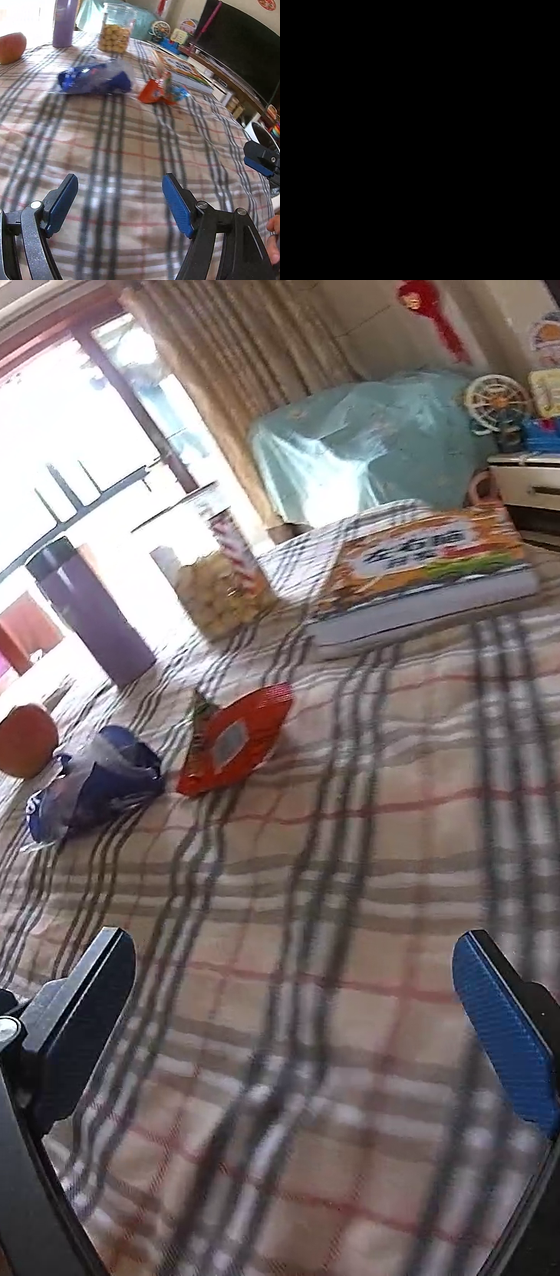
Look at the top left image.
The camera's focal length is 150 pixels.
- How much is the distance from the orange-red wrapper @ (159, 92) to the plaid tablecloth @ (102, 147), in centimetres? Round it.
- ~13 centimetres
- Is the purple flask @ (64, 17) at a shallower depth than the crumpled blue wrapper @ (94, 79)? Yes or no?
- no
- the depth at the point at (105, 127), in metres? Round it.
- Depth: 0.18 metres.
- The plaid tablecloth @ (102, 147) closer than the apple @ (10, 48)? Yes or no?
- yes
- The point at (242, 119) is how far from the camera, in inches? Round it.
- I'd estimate 52 inches.
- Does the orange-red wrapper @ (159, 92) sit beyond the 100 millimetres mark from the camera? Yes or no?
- yes
